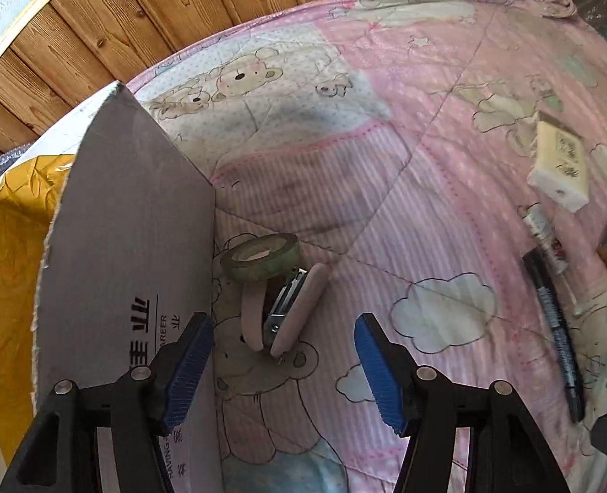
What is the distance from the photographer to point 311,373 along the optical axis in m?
0.155

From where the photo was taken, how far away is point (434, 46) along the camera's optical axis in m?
0.227

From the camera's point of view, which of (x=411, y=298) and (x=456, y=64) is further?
(x=456, y=64)

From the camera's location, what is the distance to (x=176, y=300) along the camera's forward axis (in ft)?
0.448

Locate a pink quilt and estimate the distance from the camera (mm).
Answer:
(375, 162), 191 mm

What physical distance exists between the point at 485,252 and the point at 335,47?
0.825 ft

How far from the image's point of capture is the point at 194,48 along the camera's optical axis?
280mm

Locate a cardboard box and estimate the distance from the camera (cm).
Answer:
(132, 227), 11.0 cm

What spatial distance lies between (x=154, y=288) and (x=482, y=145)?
24.2 centimetres

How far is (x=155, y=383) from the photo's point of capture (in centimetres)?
6.8

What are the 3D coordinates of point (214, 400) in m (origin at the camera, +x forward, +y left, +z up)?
(0.157, 0.057, -0.101)

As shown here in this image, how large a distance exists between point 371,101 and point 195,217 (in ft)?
0.559

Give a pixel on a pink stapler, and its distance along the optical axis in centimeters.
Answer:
(288, 316), 15.0 centimeters

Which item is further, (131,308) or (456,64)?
(456,64)

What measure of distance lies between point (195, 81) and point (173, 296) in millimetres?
274

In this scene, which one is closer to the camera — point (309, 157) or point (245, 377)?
point (245, 377)

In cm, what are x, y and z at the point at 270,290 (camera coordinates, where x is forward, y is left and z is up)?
(15.7, 1.8, -2.5)

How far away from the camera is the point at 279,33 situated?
27.6 cm

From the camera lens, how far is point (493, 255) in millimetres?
153

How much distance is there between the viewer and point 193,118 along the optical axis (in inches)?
9.85
